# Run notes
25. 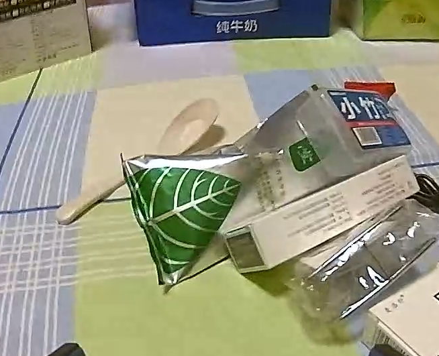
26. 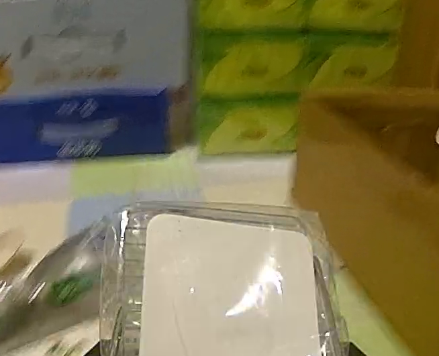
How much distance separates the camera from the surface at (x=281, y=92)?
61.5 cm

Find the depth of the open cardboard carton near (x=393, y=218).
35.7 cm

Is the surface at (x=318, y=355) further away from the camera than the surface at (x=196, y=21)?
no

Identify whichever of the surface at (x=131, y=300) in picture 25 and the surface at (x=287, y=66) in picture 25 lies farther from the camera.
the surface at (x=287, y=66) in picture 25

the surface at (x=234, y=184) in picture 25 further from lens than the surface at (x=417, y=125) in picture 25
no

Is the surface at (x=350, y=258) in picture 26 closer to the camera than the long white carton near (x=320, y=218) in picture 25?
no

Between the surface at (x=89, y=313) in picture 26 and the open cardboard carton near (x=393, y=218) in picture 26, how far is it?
23.8 cm

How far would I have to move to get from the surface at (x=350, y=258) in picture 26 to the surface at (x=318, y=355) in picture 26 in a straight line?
31.5 cm

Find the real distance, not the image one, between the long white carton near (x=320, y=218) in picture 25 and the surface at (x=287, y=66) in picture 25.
27.5 cm

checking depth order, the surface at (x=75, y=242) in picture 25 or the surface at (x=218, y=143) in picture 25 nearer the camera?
the surface at (x=75, y=242) in picture 25

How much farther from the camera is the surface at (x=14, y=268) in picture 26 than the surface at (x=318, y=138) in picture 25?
9.7 cm

